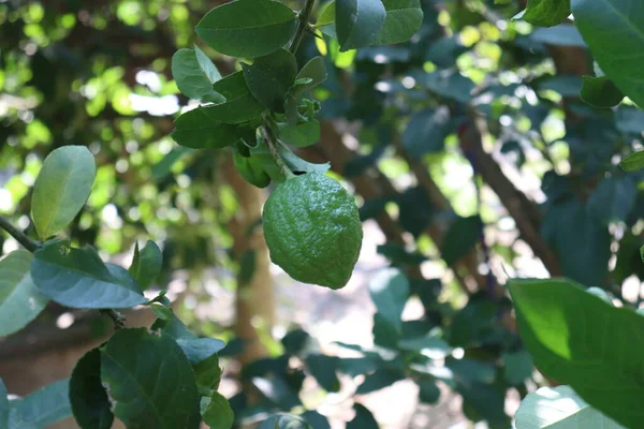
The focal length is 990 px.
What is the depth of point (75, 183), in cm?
67.7
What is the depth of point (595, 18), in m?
0.487
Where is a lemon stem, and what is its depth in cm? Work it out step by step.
Location: (276, 153)
Opposite edges: (262, 127), (290, 178)
Span in pixels = √((290 − 262)² + (178 − 127)²) = 58 px
Real span ≈ 3.7 cm
Depth = focal length × real span / span in pixels = 990 × 3.7 / 58 = 63.2 cm
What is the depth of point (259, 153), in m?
0.650
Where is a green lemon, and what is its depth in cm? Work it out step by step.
Location: (313, 230)
Opposite edges: (293, 178), (335, 287)
Span in pixels = √((335 − 293)² + (287 − 178)²) = 117 px
Real span ≈ 7.3 cm
Depth = focal length × real span / span in pixels = 990 × 7.3 / 117 = 61.8 cm
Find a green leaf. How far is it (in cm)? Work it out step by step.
Location: (83, 278)
Opposite edges: (31, 262), (146, 299)
Span in pixels = √((146 − 31)² + (299 − 262)²) = 121 px
Real span ≈ 7.5 cm
Depth = focal length × real span / span in pixels = 990 × 7.5 / 121 = 61.4 cm
